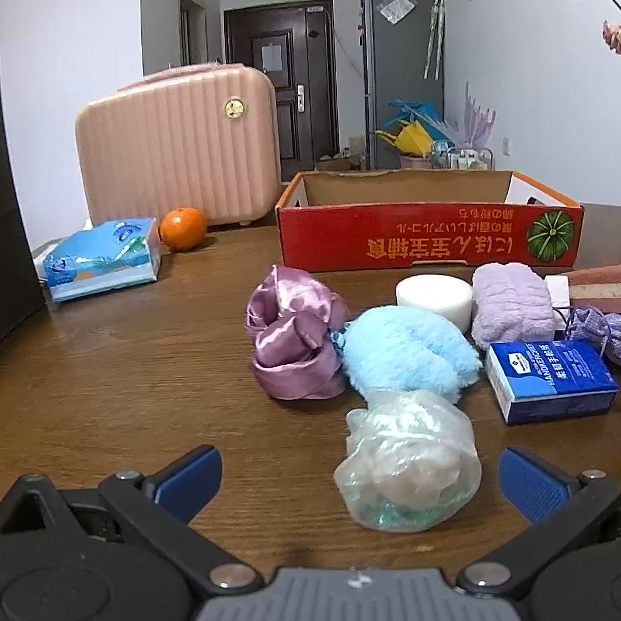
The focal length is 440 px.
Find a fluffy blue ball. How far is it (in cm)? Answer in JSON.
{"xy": [394, 347], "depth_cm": 25.4}
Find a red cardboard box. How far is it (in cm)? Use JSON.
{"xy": [394, 218], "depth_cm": 41.6}
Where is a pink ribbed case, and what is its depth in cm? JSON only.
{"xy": [187, 136], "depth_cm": 52.2}
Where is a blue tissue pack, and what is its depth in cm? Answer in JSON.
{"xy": [557, 379], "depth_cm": 23.8}
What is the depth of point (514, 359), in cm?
25.2
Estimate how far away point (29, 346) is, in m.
0.342
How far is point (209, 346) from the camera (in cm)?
32.9
